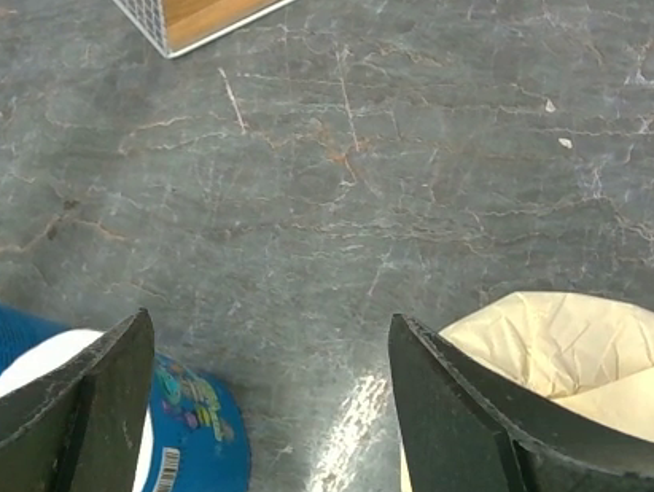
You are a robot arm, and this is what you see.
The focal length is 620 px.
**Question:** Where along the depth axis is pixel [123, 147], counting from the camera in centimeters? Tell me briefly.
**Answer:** 48.1 cm.

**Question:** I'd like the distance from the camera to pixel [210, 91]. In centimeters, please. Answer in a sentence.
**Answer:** The camera is 46.8 cm from pixel [210, 91].

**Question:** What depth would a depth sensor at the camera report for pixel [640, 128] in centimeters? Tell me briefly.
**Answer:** Looks like 35.0 cm.

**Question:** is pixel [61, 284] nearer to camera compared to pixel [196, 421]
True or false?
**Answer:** False.

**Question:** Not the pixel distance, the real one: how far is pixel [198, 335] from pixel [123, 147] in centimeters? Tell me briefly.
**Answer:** About 17.6 cm, straight-line.

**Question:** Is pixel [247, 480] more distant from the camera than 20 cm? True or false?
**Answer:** True.

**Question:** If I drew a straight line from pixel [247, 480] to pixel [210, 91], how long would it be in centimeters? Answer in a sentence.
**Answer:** I get 28.0 cm.

